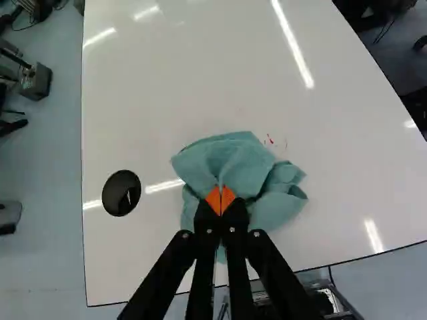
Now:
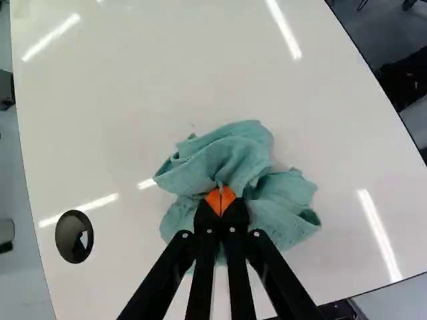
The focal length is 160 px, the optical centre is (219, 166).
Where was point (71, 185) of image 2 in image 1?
[127, 149]
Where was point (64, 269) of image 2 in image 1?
[106, 221]
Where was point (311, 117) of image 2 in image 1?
[340, 109]
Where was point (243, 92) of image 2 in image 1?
[283, 86]
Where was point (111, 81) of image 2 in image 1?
[173, 71]
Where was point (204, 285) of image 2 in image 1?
on the gripper
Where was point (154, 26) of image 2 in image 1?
[213, 34]
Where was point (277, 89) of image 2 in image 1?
[312, 86]
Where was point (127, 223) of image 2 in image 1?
[173, 183]
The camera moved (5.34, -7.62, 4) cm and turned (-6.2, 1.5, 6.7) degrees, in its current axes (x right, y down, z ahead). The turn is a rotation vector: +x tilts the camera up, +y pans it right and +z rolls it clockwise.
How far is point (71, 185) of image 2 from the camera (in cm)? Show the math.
In image 1: (127, 149)
Lens distortion: small
With the camera's turn undone = (127, 149) rotated by (6.2, -1.5, -6.7) degrees = (118, 142)
Disparity in x = 118 - 71 = 47 px
Pixels from centre = 118 - 219 = -101 px
Depth = (focal length * move right - pixels from centre * move ahead) / disparity = (160 * 5.34 - (-101) * 4) / 47 = (854.4 - (-404)) / 47 = 1258.4 / 47 = 26.8 cm
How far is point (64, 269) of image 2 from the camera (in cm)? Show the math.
In image 1: (106, 221)
Lens distortion: too large to triangulate
Depth ~ 25.3 cm
